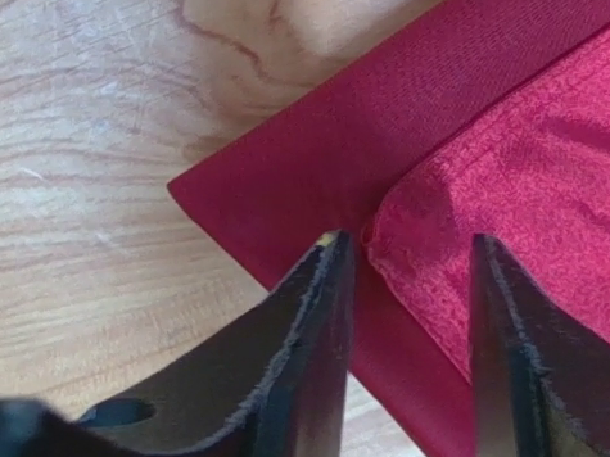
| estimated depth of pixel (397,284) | 17.1 cm. |
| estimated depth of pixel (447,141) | 15.9 cm. |
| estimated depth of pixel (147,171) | 16.1 cm. |
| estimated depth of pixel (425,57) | 15.0 cm. |
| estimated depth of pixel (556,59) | 15.3 cm. |
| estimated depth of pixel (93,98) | 15.4 cm. |
